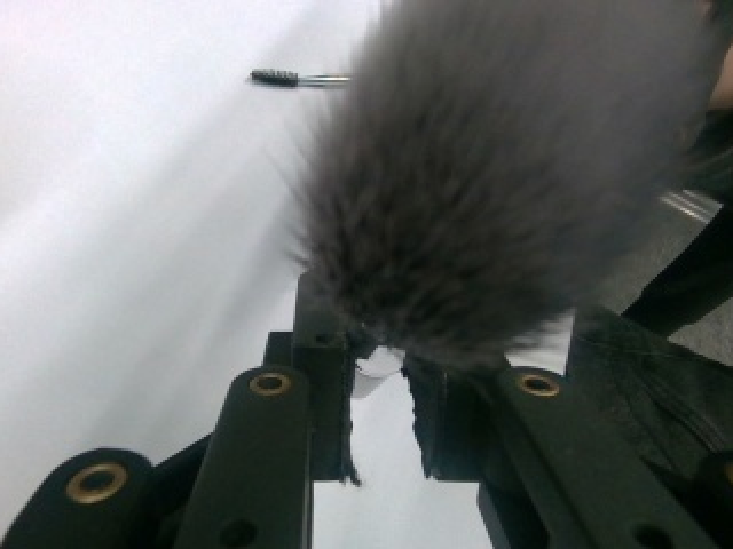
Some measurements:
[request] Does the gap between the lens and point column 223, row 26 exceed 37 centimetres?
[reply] no
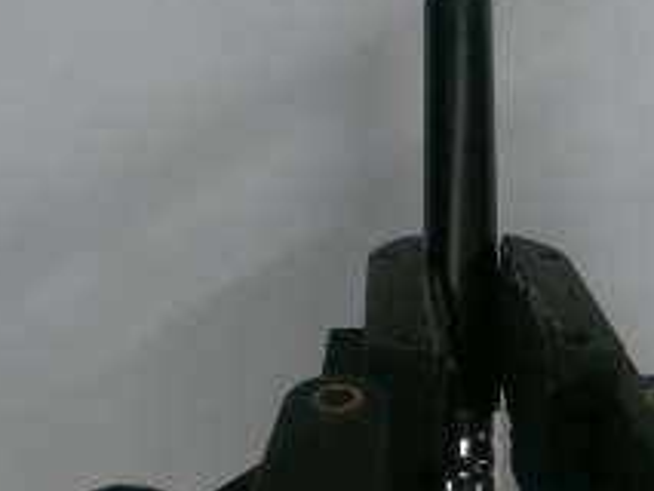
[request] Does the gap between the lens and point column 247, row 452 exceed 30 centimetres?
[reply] no
